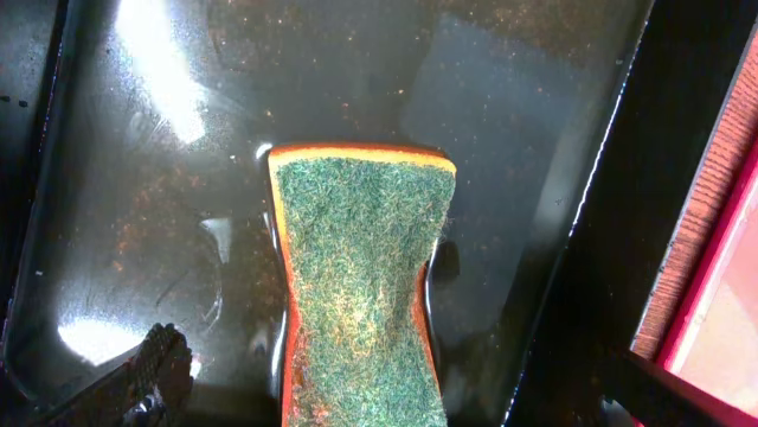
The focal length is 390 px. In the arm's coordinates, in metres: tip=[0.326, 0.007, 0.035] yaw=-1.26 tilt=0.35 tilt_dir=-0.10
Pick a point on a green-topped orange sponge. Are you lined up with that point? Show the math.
Green-topped orange sponge: pixel (361, 273)
Spot straight below the gripper: (366, 314)
Offset right in the image: about -0.001 m
Offset up in the image: about 0.013 m
Image right, in the arm's axes = (cos(yaw), sin(yaw)) = (cos(-1.26), sin(-1.26)) = (0.306, -0.952)
Image up, in the arm's axes = (-sin(yaw), cos(yaw)) = (0.952, 0.306)
Move = offset right * image right + offset up * image up = -0.001 * (0.306, -0.952) + 0.013 * (0.952, 0.306) = (0.012, 0.005) m
New position = tip + move = (0.326, 0.007) + (0.012, 0.005) = (0.338, 0.012) m
Distance to move = sqrt(0.012^2 + 0.005^2) = 0.013 m
Lined up (within 0.02 m)? 0.013 < 0.02, so yes
